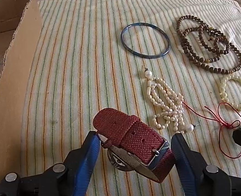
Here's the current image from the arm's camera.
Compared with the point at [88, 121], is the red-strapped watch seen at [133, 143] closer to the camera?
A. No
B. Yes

B

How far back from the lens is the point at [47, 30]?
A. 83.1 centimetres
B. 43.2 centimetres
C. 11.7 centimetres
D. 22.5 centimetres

D

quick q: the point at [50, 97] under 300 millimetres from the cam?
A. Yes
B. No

A

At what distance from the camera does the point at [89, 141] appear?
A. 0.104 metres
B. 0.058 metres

A

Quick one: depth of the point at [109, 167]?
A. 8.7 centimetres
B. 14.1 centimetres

B

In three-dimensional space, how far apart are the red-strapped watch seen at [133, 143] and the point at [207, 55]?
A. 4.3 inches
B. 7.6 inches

B

